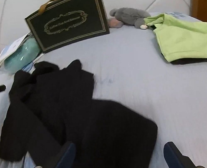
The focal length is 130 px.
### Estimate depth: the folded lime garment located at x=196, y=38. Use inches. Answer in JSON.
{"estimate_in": 10.1}

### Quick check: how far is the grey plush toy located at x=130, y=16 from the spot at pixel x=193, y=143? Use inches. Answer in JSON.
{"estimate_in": 17.1}

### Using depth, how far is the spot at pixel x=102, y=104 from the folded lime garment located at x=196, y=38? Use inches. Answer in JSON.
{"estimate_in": 11.7}

